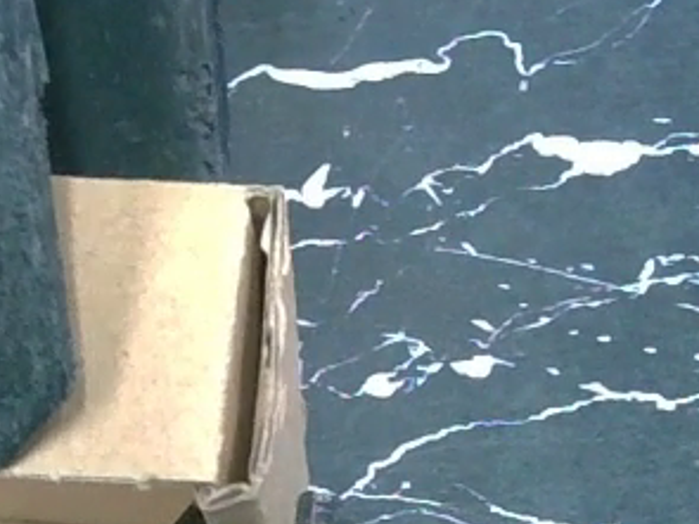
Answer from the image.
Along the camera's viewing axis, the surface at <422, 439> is 8.8 inches out.
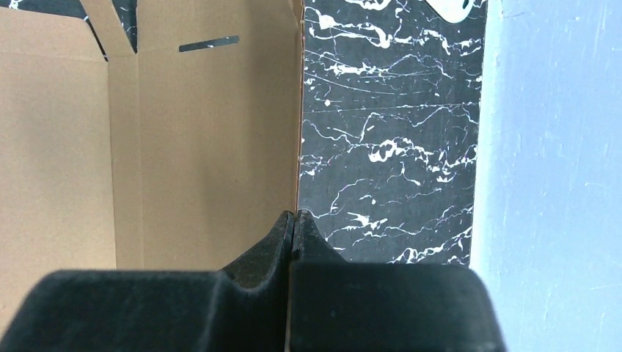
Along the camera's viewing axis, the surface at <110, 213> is 9.9 inches out.
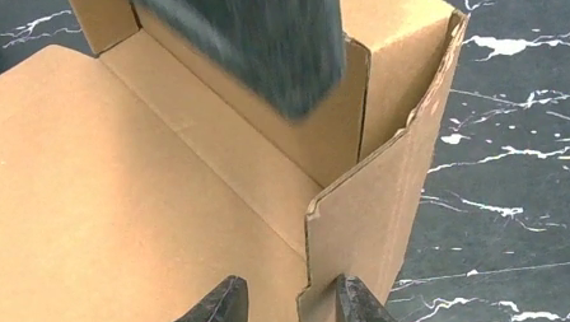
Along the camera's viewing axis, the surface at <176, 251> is 9.7 inches out.
